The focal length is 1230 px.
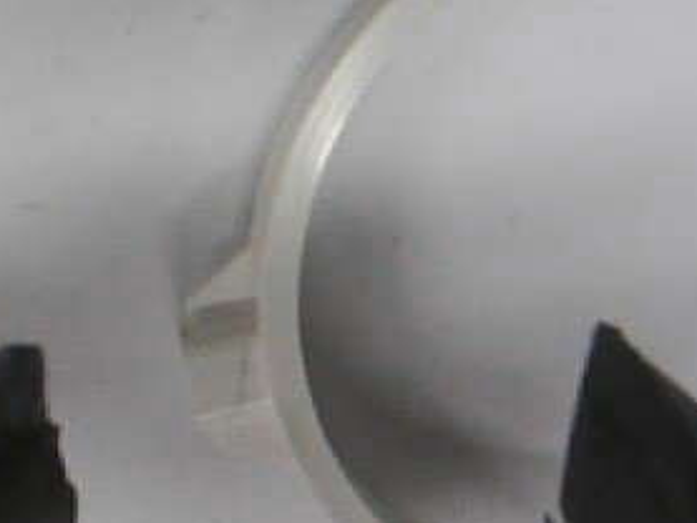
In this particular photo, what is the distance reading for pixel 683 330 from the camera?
21.7cm

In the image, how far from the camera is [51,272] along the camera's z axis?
7.77 inches

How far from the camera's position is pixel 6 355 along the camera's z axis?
0.388ft

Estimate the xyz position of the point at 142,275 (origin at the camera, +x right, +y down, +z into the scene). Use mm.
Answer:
(-33, 2, 200)

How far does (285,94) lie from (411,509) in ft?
0.239

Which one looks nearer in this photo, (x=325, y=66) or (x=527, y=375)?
(x=325, y=66)

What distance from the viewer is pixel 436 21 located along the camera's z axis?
199mm

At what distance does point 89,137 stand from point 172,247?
2.2 centimetres

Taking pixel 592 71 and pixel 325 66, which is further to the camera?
pixel 592 71

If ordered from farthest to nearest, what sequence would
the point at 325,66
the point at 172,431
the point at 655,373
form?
the point at 172,431
the point at 325,66
the point at 655,373

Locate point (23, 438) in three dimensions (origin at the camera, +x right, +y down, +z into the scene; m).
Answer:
(-0.029, 0.016, 0.110)

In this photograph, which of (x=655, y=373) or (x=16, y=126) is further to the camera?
(x=16, y=126)

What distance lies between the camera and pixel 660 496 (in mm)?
103

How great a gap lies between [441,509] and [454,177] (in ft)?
0.184

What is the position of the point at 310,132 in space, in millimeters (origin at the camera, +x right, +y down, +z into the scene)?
(-6, -19, 180)

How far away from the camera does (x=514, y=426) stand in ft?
0.705

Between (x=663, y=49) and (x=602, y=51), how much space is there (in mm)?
11

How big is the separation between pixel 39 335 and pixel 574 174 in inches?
3.64

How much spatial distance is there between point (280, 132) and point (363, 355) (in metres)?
0.040

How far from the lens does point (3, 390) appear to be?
0.110 meters

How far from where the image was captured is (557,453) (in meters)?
0.217

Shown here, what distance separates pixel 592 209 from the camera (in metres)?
0.210

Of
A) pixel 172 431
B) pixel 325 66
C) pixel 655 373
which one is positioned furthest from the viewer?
pixel 172 431
